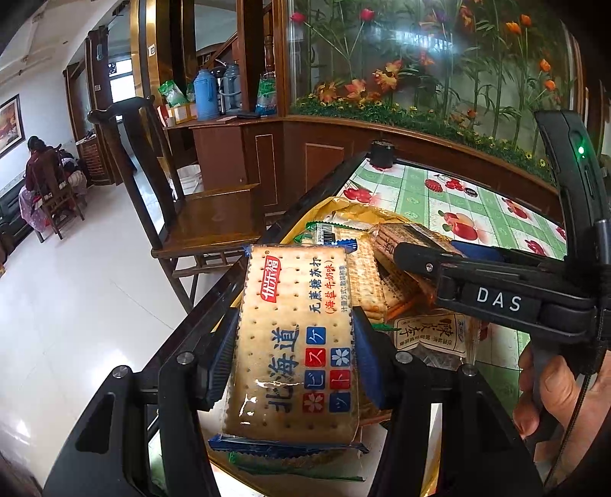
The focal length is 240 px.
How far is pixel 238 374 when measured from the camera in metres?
0.09

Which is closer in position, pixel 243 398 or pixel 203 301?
pixel 243 398

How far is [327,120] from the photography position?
1.11 m

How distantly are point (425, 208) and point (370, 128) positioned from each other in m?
0.87

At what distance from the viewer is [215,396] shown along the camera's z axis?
70 millimetres

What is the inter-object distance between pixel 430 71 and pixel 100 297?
231.3 cm

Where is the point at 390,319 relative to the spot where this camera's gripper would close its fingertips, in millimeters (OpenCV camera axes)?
(72, 17, 29)

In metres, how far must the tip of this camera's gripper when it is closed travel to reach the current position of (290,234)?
0.11

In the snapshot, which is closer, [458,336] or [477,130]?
[458,336]

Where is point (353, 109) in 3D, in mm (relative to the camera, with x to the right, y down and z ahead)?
(312, -742, 1059)

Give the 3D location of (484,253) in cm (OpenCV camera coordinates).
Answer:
(15.4, 0.2, 14.5)

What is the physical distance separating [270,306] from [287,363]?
0.03 m

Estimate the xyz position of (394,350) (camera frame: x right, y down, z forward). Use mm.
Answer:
(40, 39, 81)

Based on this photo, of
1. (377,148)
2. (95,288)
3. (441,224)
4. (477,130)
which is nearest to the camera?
(441,224)

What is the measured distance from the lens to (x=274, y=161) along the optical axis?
1.36 meters

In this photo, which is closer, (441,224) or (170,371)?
(170,371)

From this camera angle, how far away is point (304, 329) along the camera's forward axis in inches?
4.05

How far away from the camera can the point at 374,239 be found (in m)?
0.18

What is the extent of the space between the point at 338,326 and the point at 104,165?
3.89 meters

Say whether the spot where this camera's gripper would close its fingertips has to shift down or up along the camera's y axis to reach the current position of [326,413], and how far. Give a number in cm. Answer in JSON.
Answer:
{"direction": "down", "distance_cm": 3.2}

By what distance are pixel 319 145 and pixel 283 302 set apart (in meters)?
1.28

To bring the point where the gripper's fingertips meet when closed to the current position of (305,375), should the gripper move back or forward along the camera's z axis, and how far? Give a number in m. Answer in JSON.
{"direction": "back", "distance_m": 0.041}

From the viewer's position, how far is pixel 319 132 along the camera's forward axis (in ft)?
3.86

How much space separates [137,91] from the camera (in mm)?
1349

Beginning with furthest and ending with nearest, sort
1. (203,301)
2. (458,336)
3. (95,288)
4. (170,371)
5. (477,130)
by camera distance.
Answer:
(95,288) → (477,130) → (203,301) → (458,336) → (170,371)

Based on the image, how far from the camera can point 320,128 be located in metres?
1.16

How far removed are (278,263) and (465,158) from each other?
126.9 centimetres
